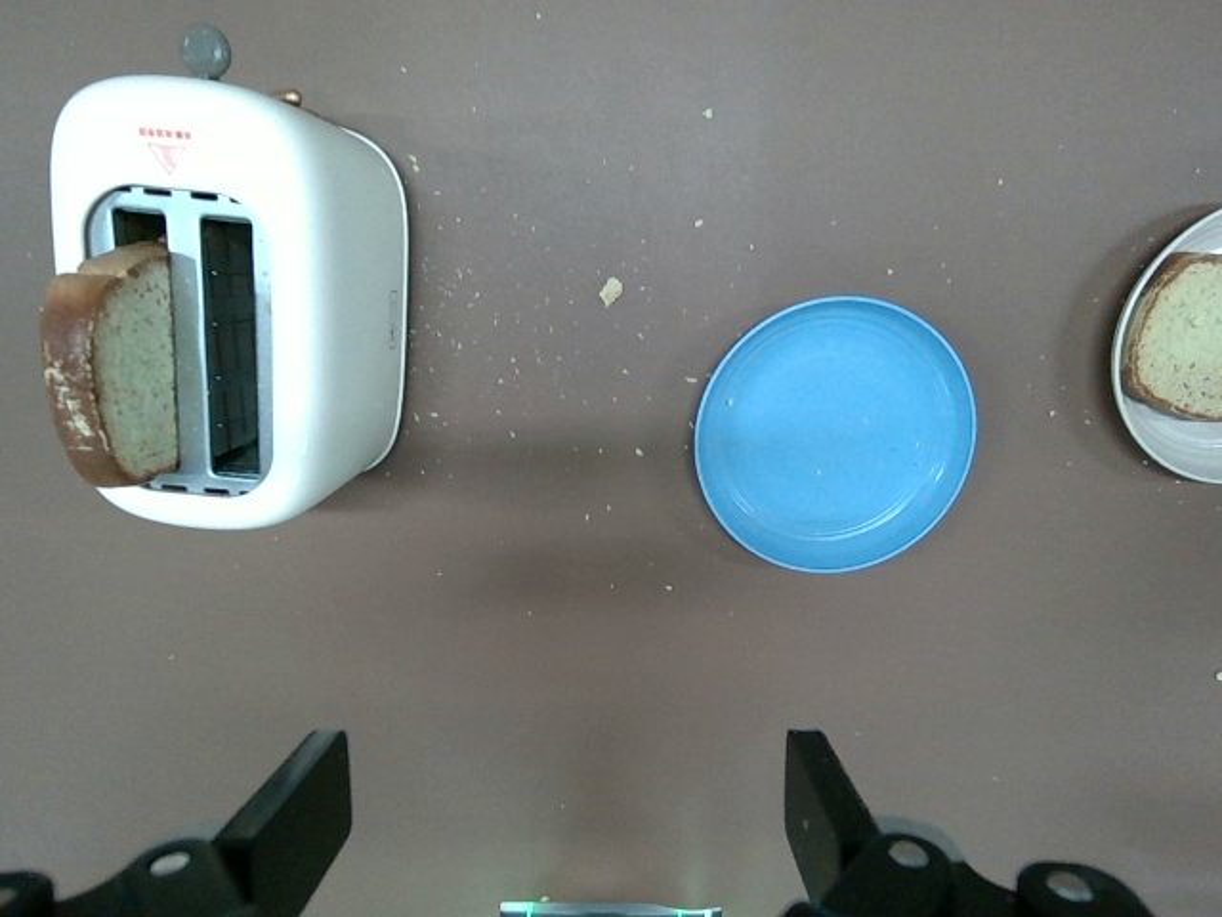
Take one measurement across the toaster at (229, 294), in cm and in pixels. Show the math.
True size ≈ 21.6 cm
Edges: (229, 85), (229, 528)
Size in the image = 528 - 85 = 443 px
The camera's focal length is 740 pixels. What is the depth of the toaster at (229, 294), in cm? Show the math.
Depth = focal length * true size / size in the image = 740 * 21.6 / 443 = 36.1 cm
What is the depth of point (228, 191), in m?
0.345
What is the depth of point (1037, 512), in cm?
55.7
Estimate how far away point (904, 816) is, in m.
0.626
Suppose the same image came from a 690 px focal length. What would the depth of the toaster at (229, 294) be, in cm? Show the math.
Depth = focal length * true size / size in the image = 690 * 21.6 / 443 = 33.6 cm
